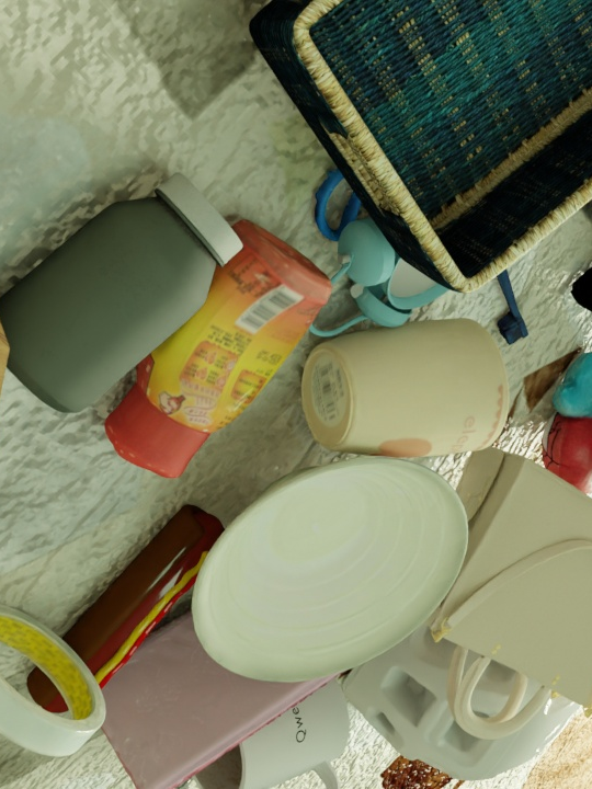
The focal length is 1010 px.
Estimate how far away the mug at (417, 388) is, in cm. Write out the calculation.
Endpoints: (301, 404), (507, 375)
Real size ≈ 12.7 cm
Apparent size = sqrt((507 - 301)^2 + (404 - 375)^2) = 208 px
Depth = focal length * real size / apparent size = 1010 * 12.7 / 208 = 61.7 cm
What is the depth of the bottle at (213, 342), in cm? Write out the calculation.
Endpoints: (291, 246), (139, 467)
Real size ≈ 13.6 cm
Apparent size = sqrt((291 - 139)^2 + (467 - 246)^2) = 268 px
Depth = focal length * real size / apparent size = 1010 * 13.6 / 268 = 51.3 cm
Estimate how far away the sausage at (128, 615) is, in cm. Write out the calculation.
Endpoints: (210, 514), (36, 702)
Real size ≈ 15.4 cm
Apparent size = sqrt((210 - 36)^2 + (702 - 514)^2) = 256 px
Depth = focal length * real size / apparent size = 1010 * 15.4 / 256 = 60.8 cm
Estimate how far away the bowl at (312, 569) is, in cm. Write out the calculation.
Endpoints: (200, 569), (460, 569)
Real size ≈ 16.1 cm
Apparent size = 460 - 200 = 260 px
Depth = focal length * real size / apparent size = 1010 * 16.1 / 260 = 62.5 cm
